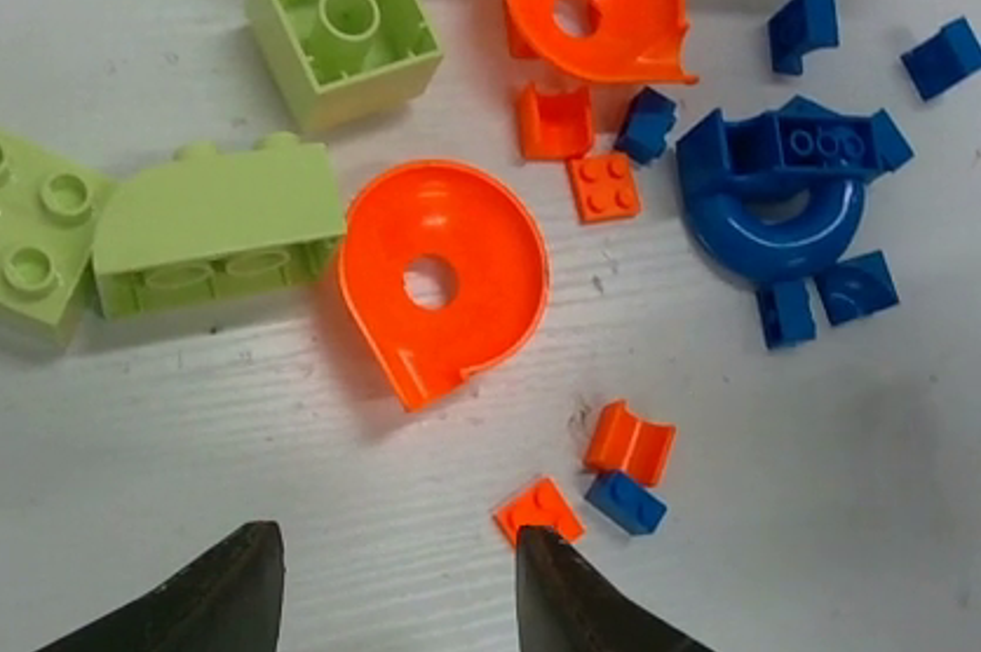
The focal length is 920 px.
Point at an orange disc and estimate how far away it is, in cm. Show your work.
Pixel: (428, 209)
Opposite edges: (389, 172), (496, 363)
Span in pixels = √((496 - 389)² + (363 - 172)²) = 219 px
Real span ≈ 4.7 cm
Distance from the camera = focal length · real span / span in pixels = 920 · 4.7 / 219 = 19.7 cm
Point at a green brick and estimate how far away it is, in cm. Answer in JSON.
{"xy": [339, 22], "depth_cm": 20.2}
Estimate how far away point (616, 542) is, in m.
0.218
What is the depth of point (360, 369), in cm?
20.6
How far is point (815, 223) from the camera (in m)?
0.232
